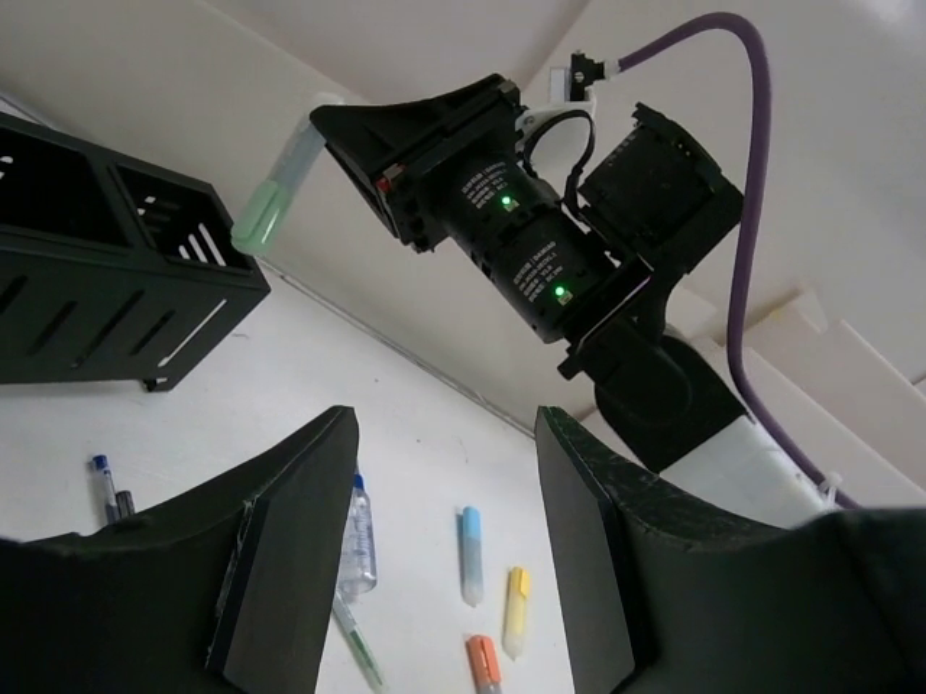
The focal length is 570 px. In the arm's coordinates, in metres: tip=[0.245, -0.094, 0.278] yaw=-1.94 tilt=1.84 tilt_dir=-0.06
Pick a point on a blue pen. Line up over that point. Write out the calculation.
Blue pen: pixel (102, 466)
Where the gripper would land: below the image
Offset right in the image ≈ -0.046 m
Offset up in the image ≈ 0.161 m
Image right, in the arm's axes = (cos(yaw), sin(yaw)) = (cos(-1.94), sin(-1.94)) = (-0.361, -0.933)
Image up, in the arm's axes = (-sin(yaw), cos(yaw)) = (0.933, -0.361)
Move = offset right × image right + offset up × image up = -0.046 × (-0.361, -0.933) + 0.161 × (0.933, -0.361) = (0.167, -0.015) m
New position = tip + move = (0.245, -0.094) + (0.167, -0.015) = (0.412, -0.109) m
Length of the move = √(0.167² + (-0.015)²) = 0.168 m
Already lined up (within 0.02 m)? 0.168 ≥ 0.02, so no
